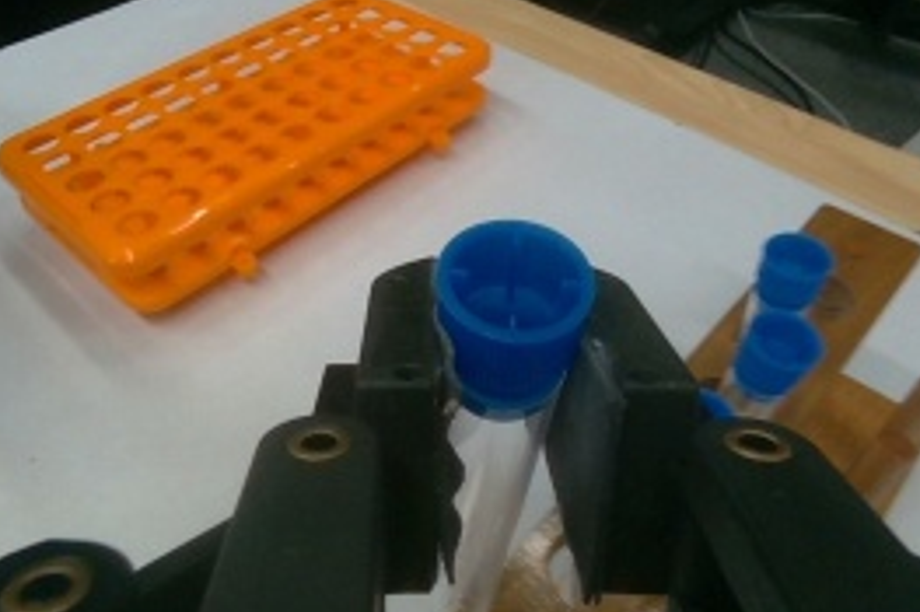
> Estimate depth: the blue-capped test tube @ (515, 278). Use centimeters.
Somewhere near 9.4 centimeters.
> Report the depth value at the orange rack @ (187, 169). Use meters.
Its depth is about 0.352 meters.
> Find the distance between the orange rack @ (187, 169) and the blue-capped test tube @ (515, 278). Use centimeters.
Estimated: 28.8 centimeters.
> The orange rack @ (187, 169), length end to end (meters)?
About 0.241 meters, I think.
